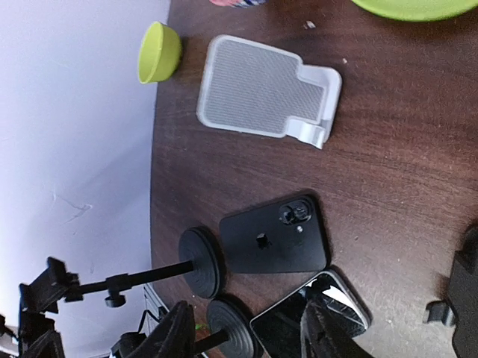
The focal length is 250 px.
In the gripper's frame, the yellow-green bowl located at (160,52) sits relative to its pointing line, up or down, at 0.125 m up.
Aligning the TCP with the phone located at (276,238) requires a shift to the right.
The camera sees the phone located at (276,238) at a depth of 0.248 m.
With the gripper as reference, the yellow-green bowl located at (160,52) sits to the left.
